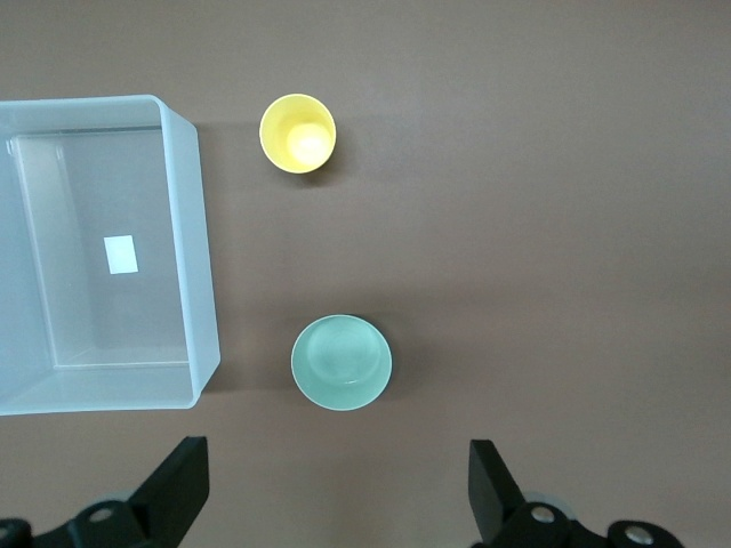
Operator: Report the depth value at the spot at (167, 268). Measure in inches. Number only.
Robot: 21.8
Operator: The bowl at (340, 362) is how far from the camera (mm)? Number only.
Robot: 576
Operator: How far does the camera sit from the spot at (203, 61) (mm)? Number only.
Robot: 507
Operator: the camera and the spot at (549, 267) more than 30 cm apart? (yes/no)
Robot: Yes.
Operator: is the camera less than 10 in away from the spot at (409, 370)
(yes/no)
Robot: No.
